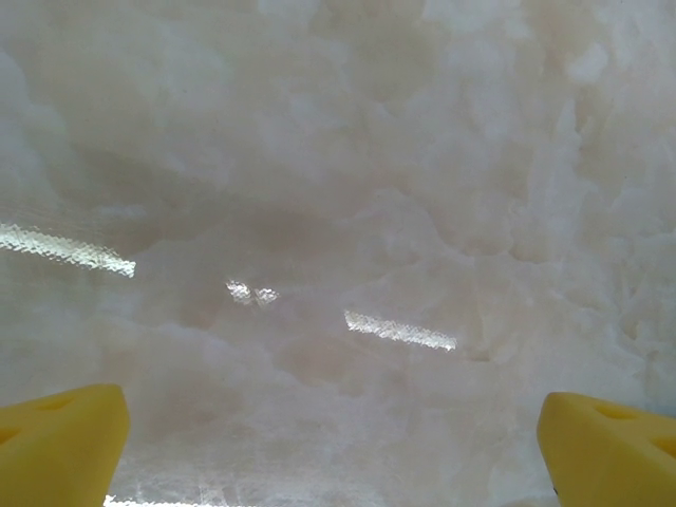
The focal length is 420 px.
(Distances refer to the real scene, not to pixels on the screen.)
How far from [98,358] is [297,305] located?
2.43 inches

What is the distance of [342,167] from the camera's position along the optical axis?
0.476 feet

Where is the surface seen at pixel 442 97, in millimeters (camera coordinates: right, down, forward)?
(42, -61, 157)

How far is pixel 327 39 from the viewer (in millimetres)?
142

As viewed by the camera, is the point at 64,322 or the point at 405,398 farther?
the point at 405,398

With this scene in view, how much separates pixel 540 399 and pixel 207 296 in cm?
14.6

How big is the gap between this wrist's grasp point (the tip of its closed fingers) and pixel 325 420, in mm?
57

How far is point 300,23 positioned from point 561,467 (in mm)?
145

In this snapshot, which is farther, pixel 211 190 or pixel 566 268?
pixel 566 268

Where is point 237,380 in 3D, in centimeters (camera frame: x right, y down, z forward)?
(-3.1, 4.0, 13.5)

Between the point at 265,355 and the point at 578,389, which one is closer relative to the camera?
the point at 265,355

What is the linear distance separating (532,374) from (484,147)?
0.321ft

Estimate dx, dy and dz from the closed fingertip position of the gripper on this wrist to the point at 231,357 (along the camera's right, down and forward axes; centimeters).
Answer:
(-3.3, -0.2, 4.1)

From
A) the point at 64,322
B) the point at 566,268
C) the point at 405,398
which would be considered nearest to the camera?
the point at 64,322

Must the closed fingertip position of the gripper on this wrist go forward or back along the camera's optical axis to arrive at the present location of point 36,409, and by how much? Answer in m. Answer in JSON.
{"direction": "back", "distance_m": 0.017}

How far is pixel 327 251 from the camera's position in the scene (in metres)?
0.14

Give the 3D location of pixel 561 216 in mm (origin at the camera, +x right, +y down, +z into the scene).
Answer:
(100, -18, 179)

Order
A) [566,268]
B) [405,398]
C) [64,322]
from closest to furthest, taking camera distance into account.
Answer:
[64,322], [405,398], [566,268]

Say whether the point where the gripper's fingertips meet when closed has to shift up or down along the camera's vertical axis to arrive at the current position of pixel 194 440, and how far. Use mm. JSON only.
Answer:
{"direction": "down", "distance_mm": 24}

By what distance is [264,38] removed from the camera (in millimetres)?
135

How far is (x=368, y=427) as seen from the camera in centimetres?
15.1

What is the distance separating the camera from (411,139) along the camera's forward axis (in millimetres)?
154

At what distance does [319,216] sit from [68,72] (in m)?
0.08

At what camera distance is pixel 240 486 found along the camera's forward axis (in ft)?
0.45

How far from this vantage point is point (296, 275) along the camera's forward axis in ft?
0.46

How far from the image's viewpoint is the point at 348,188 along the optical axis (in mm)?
146

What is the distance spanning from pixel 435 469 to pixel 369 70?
0.15 metres
